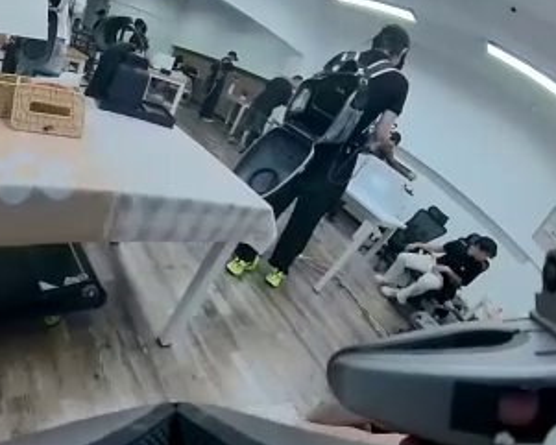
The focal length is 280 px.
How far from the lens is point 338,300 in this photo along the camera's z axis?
249.3 cm

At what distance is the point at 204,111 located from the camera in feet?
17.664

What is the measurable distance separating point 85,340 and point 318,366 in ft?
4.346

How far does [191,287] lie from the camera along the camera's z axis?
95.2 cm

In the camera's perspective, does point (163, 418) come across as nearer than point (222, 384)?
Yes

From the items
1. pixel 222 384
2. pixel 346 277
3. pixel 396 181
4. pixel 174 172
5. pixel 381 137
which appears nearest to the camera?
pixel 174 172

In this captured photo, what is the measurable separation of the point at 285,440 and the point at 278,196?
160.1 cm

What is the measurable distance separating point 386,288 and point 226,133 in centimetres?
411.5

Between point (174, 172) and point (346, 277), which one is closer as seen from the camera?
point (174, 172)

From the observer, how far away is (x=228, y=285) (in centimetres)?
172.8

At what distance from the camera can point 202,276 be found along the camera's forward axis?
920 mm

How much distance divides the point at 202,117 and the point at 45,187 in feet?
18.607

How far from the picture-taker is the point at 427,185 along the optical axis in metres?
4.410

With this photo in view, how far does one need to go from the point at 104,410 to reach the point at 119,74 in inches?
48.68

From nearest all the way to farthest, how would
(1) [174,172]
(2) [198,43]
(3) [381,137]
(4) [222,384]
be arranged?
(1) [174,172] < (4) [222,384] < (3) [381,137] < (2) [198,43]

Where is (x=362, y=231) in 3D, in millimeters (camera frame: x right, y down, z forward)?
(613, 58, 2116)

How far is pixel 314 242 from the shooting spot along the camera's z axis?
131.99 inches

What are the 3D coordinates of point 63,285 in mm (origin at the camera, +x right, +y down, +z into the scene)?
(-745, 208, 769)

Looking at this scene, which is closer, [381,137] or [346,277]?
[381,137]

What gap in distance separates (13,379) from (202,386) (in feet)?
2.463

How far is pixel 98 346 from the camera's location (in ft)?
2.810

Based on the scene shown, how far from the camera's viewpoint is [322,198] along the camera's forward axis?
1.750 metres

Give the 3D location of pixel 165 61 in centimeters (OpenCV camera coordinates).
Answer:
(-151.8, -251.0, 381.0)
